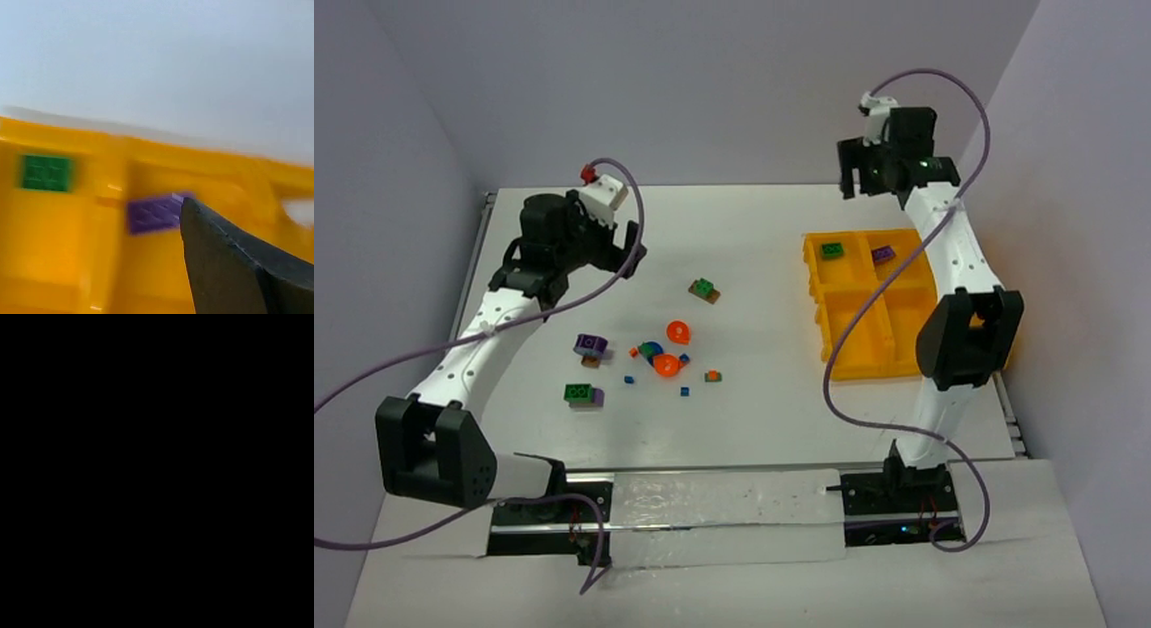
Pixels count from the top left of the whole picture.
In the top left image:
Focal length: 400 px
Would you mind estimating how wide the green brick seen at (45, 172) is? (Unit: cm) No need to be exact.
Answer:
approximately 3 centimetres
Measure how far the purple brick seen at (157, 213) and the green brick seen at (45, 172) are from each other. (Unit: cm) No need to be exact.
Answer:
approximately 11 centimetres
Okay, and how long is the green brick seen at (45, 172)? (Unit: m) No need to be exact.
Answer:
approximately 0.05 metres
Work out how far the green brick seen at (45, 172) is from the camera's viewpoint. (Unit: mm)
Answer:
approximately 345 millimetres
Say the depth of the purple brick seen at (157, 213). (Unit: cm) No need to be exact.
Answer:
approximately 35 centimetres
